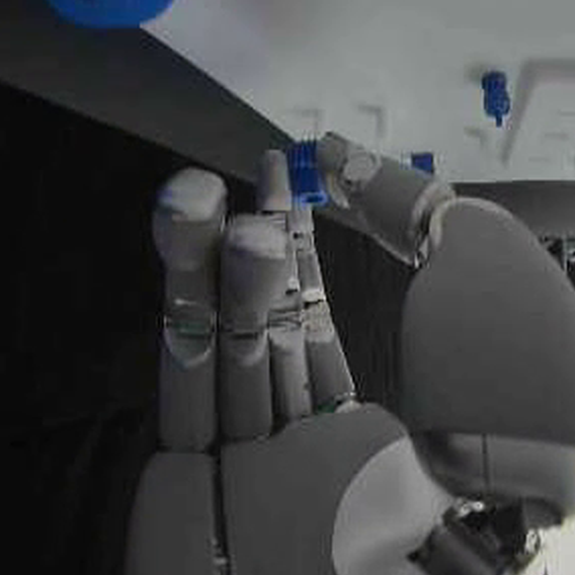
the point at column 308, row 11 depth (from camera)	8.6 cm
camera depth of the point at column 298, row 71	12.6 cm
camera range to the point at column 420, row 33	8.3 cm
distance between the point at column 339, row 57 and the point at column 308, row 11	3.0 cm
sensor-to-point at column 501, row 96 distance	8.8 cm
distance from the point at column 422, row 88 to the point at column 501, row 96	4.3 cm
